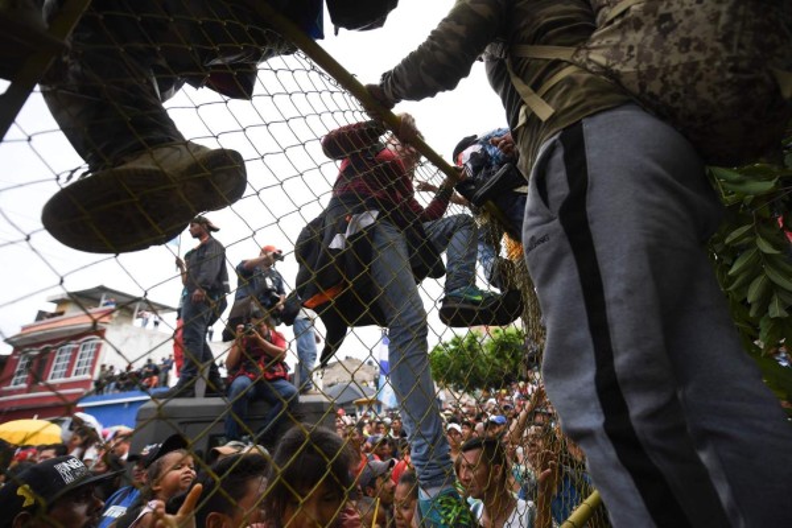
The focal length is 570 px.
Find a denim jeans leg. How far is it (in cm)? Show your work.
Position in the image: (411, 357)
Edges: (384, 222), (434, 486)
Size in pixels = √((434 − 384)² + (486 − 222)²) = 269 px
Physical size ≈ 72.9 cm
Distance from the camera = focal length × physical size / size in pixels = 570 × 72.9 / 269 = 154.5 cm
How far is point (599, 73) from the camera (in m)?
1.01
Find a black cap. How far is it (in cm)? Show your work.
Position in the image: (159, 449)
Edges: (130, 461), (185, 438)
Size in pixels = √((185 − 130)² + (461 − 438)²) = 60 px
Physical size ≈ 22.6 cm
Distance from the camera = focal length × physical size / size in pixels = 570 × 22.6 / 60 = 214.7 cm
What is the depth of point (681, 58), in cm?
94.3
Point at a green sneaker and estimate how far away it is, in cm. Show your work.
Position in the image: (479, 308)
Edges: (440, 309), (522, 305)
Size in pixels = √((522 − 440)² + (309 − 305)²) = 82 px
Physical size ≈ 24.9 cm
Distance from the camera = focal length × physical size / size in pixels = 570 × 24.9 / 82 = 173.1 cm
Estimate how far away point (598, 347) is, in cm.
87.6
